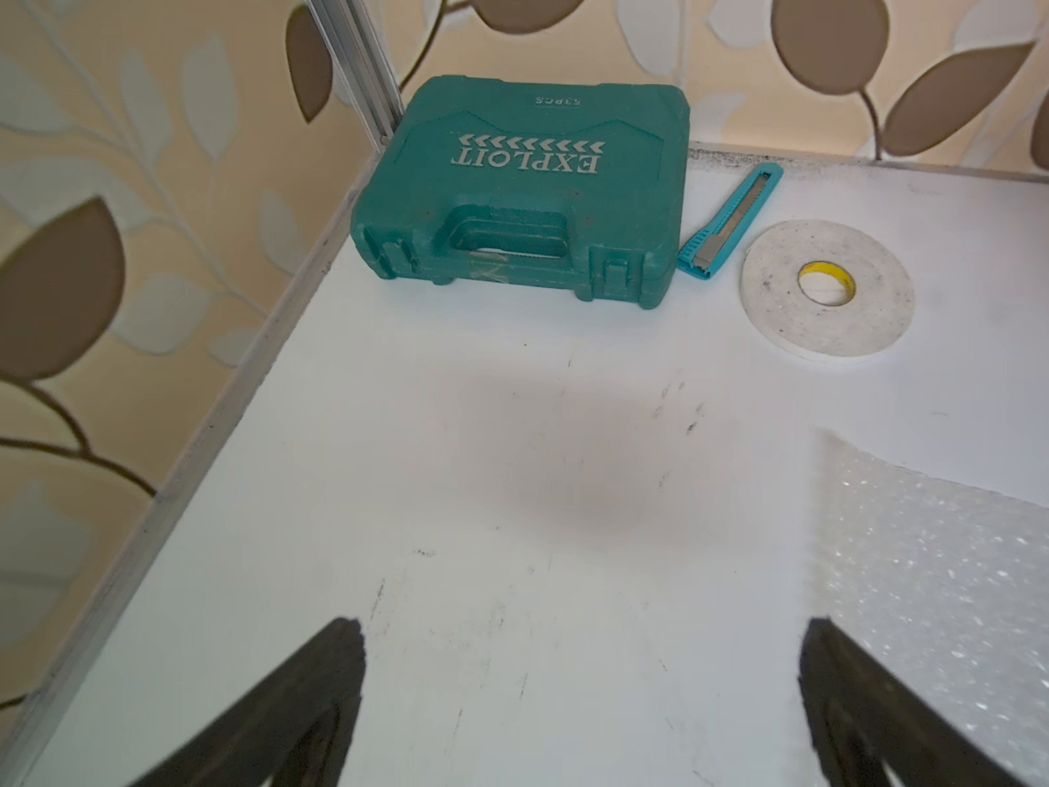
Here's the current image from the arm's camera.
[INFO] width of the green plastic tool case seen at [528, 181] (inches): 9.4
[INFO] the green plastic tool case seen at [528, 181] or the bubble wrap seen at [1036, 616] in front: bubble wrap
